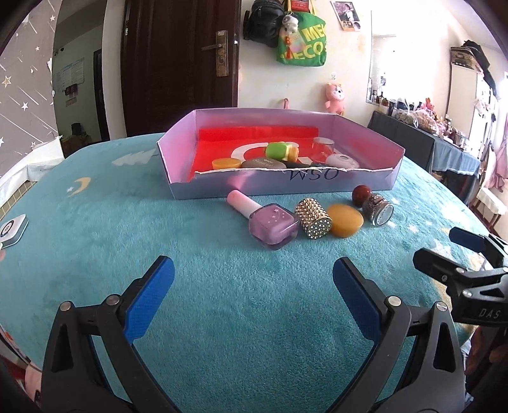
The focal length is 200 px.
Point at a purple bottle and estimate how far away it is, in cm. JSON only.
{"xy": [272, 224], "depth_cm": 15.7}
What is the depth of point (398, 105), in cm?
114.8
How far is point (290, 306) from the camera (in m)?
0.116
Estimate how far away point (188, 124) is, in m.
0.307
